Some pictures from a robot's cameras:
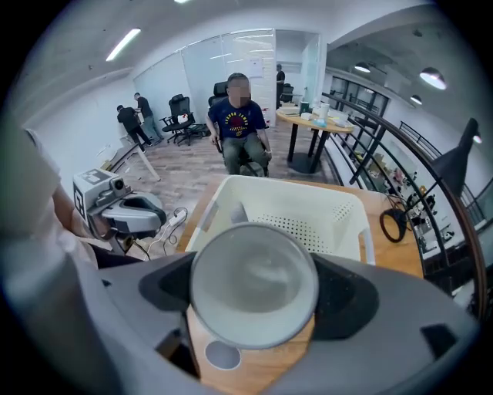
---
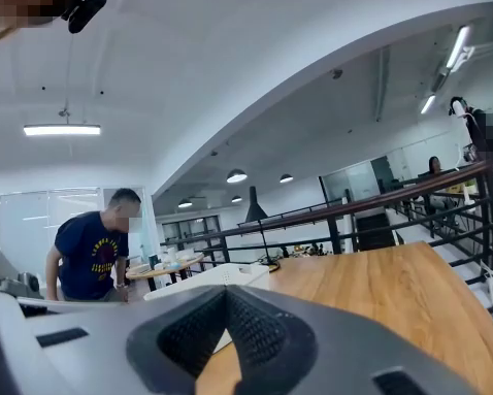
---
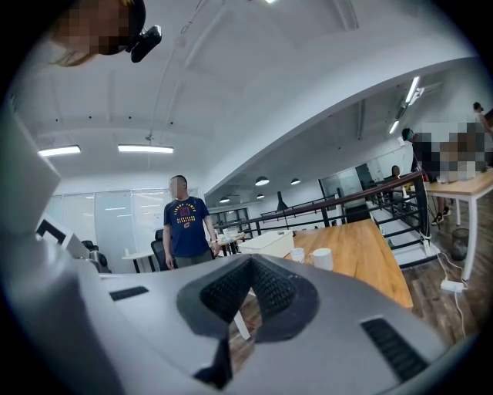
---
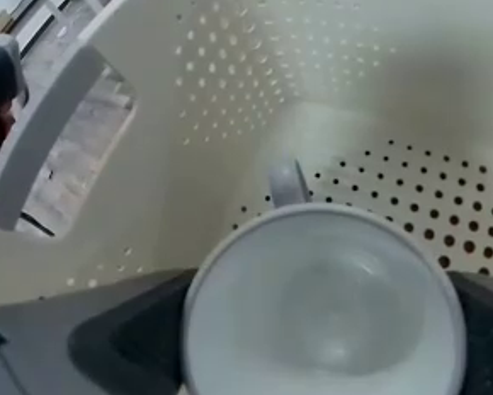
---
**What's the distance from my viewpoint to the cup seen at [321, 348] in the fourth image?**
The estimated depth of the cup seen at [321, 348] in the fourth image from the camera is 0.075 metres.

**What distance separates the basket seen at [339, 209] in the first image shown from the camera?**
The picture puts the basket seen at [339, 209] in the first image shown at a depth of 0.277 metres.

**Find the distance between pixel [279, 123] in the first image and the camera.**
Seen from the camera, pixel [279, 123] in the first image lies at a depth of 2.967 metres.

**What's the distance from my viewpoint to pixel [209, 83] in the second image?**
Measured from the camera, pixel [209, 83] in the second image is 1.827 metres away.

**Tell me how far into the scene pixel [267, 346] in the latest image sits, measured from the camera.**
In camera coordinates, pixel [267, 346] in the latest image has a depth of 0.078 metres.

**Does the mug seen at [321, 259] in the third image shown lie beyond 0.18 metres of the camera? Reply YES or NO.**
YES.

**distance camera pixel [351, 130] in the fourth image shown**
By my estimate, pixel [351, 130] in the fourth image shown is 0.170 metres from the camera.

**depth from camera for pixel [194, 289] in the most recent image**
Pixel [194, 289] in the most recent image is at a depth of 0.082 metres.

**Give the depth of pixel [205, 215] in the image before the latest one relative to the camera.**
The camera sees pixel [205, 215] in the image before the latest one at a depth of 1.301 metres.

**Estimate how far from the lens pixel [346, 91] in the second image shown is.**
The camera is separated from pixel [346, 91] in the second image shown by 2.803 metres.

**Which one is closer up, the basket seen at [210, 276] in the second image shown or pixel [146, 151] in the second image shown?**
In the comparison between the basket seen at [210, 276] in the second image shown and pixel [146, 151] in the second image shown, the closer to the camera is the basket seen at [210, 276] in the second image shown.

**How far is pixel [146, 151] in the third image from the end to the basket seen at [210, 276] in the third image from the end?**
The straight-line distance between pixel [146, 151] in the third image from the end and the basket seen at [210, 276] in the third image from the end is 3.854 metres.

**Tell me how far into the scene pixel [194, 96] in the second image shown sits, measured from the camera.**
The estimated depth of pixel [194, 96] in the second image shown from the camera is 2.042 metres.

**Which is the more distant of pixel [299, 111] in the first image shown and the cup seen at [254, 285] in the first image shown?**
Comparing the cup seen at [254, 285] in the first image shown and pixel [299, 111] in the first image shown, the more distant object is pixel [299, 111] in the first image shown.

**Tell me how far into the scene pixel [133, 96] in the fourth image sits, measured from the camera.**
Seen from the camera, pixel [133, 96] in the fourth image lies at a depth of 0.103 metres.

